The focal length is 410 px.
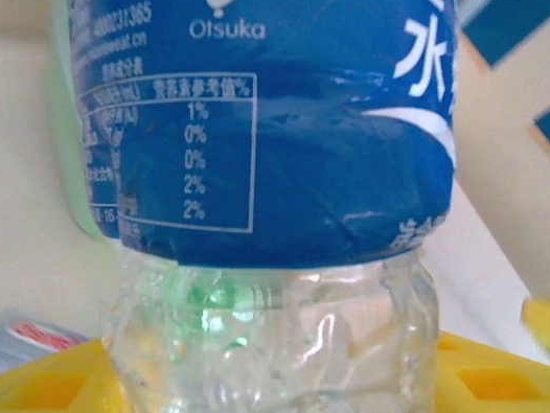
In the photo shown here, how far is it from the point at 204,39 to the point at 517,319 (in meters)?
0.647

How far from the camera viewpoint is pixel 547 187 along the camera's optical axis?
646 mm

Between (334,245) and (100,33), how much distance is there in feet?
0.182

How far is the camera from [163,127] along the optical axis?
67 millimetres

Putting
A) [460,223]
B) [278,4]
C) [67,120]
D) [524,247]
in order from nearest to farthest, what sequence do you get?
[278,4] → [67,120] → [460,223] → [524,247]

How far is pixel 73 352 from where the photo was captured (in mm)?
78

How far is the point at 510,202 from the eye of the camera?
691 millimetres

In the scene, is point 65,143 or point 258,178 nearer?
point 258,178

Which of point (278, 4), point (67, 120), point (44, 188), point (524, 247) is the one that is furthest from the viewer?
point (524, 247)

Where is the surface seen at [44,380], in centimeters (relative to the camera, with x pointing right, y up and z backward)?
(-4.1, -3.1, -7.2)

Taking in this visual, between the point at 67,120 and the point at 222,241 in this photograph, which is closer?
the point at 222,241

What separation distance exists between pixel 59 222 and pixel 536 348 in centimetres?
60.9

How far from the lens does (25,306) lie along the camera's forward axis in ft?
0.972

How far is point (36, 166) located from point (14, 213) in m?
0.049

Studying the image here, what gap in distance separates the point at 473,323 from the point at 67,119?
0.512 metres

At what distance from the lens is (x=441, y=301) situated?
20.45 inches

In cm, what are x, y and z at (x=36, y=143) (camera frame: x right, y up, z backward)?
(-21.5, 5.6, -36.3)

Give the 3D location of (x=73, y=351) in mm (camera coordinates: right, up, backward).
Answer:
(-39, -28, -79)

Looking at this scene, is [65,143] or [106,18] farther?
[65,143]

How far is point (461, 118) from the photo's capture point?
0.736m

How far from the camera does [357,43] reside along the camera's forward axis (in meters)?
0.065

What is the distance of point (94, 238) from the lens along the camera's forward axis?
34.6 centimetres

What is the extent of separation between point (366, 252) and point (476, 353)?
3.1 cm
